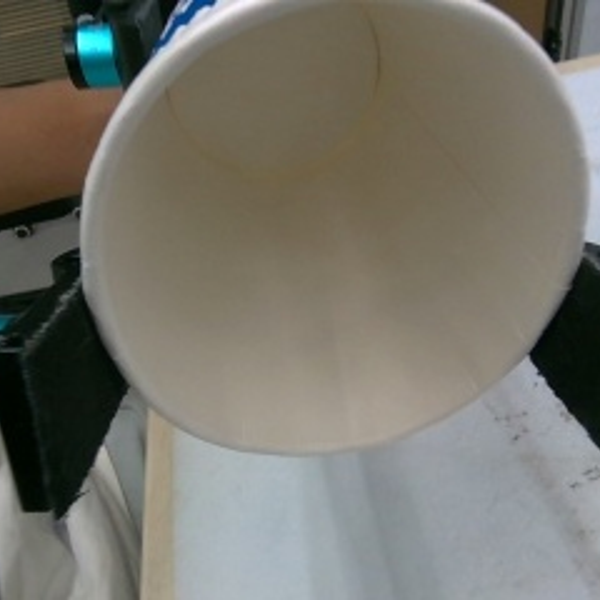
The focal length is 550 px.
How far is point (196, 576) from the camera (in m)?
0.200
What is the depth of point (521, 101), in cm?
8.4
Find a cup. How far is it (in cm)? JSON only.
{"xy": [331, 221], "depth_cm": 14.1}
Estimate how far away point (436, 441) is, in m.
0.227
